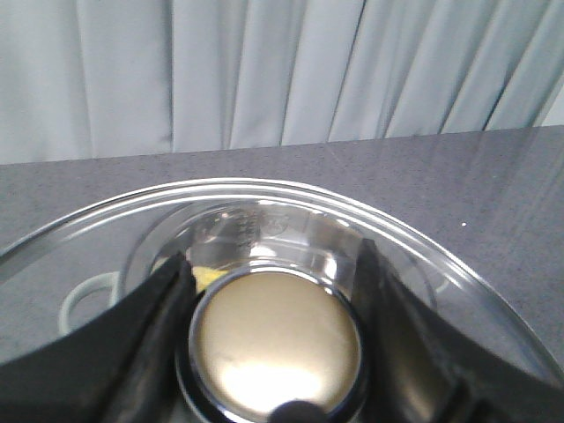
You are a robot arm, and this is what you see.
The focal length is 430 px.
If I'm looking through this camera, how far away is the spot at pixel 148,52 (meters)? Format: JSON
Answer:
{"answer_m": 0.589}
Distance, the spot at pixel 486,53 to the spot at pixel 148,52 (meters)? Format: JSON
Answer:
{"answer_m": 0.605}
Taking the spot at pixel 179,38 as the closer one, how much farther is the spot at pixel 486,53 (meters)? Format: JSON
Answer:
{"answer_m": 0.224}
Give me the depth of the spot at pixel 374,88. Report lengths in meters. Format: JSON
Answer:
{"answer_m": 0.772}
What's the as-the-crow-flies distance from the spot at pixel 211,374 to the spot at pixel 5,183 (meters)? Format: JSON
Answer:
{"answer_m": 0.606}
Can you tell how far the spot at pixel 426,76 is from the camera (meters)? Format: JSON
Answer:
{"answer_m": 0.796}
